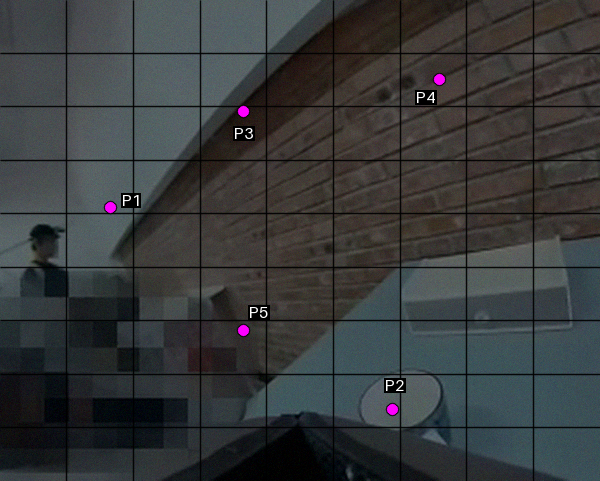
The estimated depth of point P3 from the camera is 3.5 feet.
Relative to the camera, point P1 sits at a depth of 8.3 feet.
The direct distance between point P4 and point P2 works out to 2.2 feet.
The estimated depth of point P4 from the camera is 2.0 feet.
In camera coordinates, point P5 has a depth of 5.9 feet.
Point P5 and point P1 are 5.8 feet apart.
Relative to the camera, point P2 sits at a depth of 0.8 feet.
